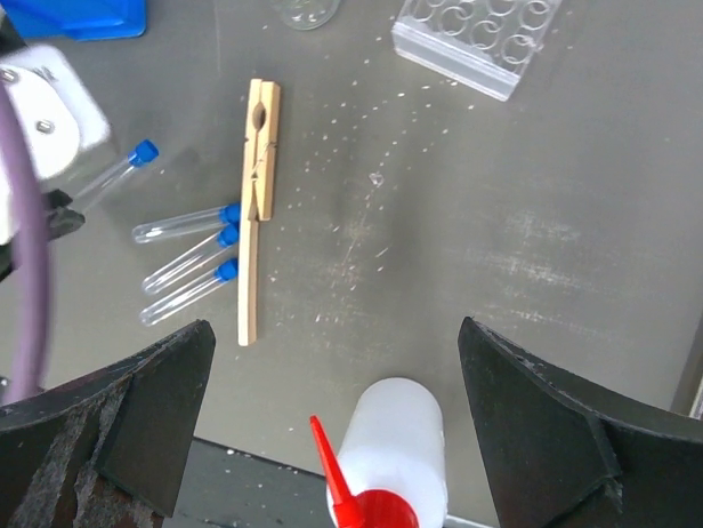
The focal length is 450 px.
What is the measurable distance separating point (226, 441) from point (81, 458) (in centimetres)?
28.4

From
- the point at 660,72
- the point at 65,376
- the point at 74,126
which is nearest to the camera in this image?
the point at 74,126

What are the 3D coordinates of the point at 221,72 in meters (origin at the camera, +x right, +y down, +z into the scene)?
(-0.088, -0.131, 0.304)

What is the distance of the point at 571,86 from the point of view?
26.8cm

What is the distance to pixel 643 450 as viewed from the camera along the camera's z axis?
0.060m

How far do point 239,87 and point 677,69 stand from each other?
26.8 cm

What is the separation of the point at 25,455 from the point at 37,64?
15.1 centimetres

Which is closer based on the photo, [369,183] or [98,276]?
[369,183]

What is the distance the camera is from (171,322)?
330 millimetres

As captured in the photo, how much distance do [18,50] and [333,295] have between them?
20.8 centimetres

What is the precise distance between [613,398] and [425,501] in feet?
0.451

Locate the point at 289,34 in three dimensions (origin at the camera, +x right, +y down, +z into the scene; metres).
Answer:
(-0.041, -0.151, 0.294)

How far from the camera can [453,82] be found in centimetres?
27.9

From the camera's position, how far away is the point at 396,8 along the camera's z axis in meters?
0.281

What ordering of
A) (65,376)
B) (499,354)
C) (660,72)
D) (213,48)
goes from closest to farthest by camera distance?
(499,354), (660,72), (213,48), (65,376)

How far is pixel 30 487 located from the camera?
61mm

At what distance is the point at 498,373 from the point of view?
0.113 meters

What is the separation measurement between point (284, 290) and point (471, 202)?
5.46 inches

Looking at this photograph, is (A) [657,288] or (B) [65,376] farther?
(B) [65,376]

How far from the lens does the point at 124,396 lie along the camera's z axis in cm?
8.8

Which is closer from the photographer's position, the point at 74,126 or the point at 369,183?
the point at 74,126

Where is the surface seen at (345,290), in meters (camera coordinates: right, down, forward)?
(-0.004, 0.018, 0.306)

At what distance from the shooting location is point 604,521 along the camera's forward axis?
0.070m
